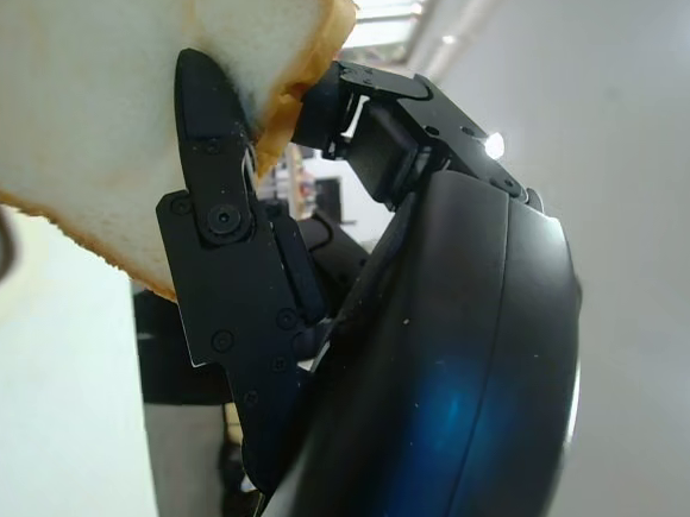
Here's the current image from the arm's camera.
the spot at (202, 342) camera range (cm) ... 7.1
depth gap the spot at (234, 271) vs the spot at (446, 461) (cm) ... 2.5
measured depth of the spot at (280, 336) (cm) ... 7.3
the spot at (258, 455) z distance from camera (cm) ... 6.6
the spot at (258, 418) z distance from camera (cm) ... 6.8
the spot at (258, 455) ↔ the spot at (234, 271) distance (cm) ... 3.6
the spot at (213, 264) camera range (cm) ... 7.6
